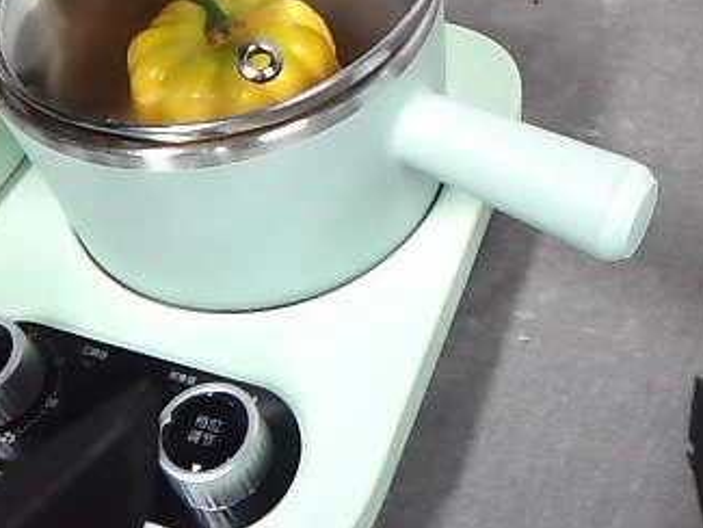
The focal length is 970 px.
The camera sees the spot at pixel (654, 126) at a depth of 0.45 m.
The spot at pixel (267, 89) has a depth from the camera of 0.35 m.
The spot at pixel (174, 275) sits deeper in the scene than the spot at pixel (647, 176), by 0.05 m.
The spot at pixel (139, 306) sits 0.36 m from the camera.
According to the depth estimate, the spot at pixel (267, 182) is 0.30 m from the camera.
